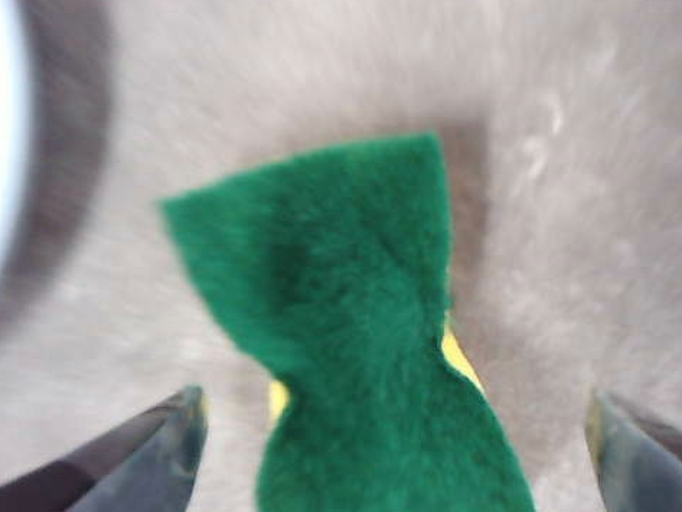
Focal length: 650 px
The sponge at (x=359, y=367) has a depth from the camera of 151 mm.
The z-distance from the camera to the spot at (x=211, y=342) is 192 mm.
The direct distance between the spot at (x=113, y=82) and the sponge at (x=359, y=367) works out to 113 mm.
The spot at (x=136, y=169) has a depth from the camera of 195 mm.
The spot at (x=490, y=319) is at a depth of 179 mm.
